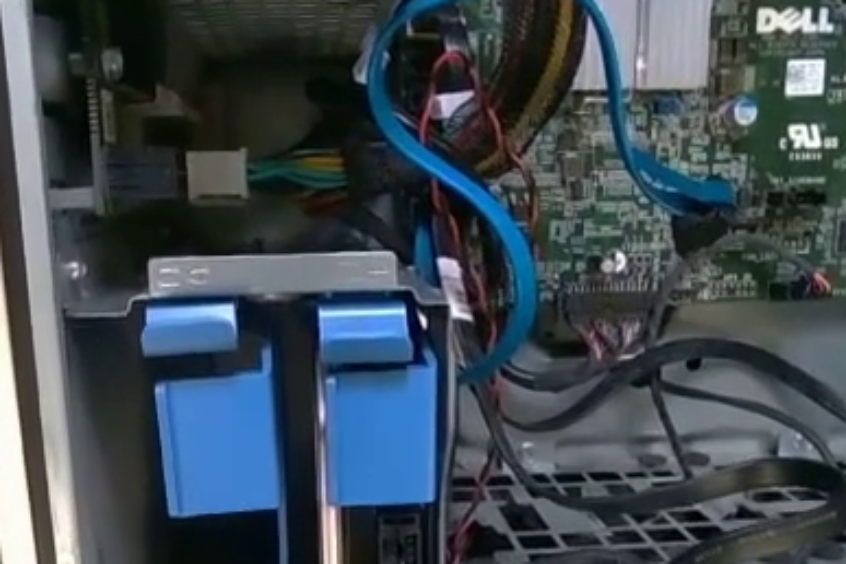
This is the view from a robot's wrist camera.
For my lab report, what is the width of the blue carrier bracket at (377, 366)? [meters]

About 0.02 m.

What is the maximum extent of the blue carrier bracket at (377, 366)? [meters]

About 0.04 m.

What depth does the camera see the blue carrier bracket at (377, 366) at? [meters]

About 0.16 m.

